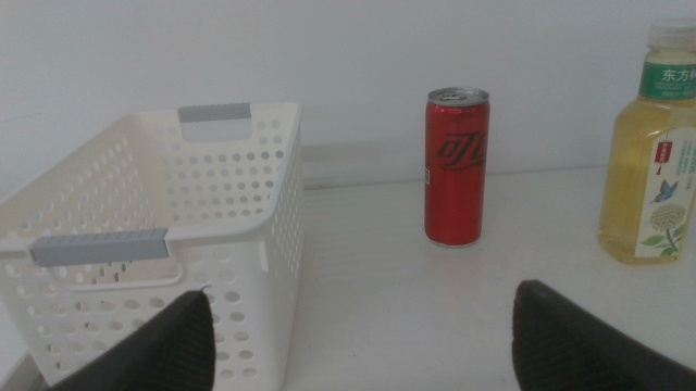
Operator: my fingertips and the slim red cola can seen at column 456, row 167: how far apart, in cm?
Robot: Around 33.5 cm.
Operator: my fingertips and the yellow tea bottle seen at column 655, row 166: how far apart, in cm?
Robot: Around 36.6 cm.
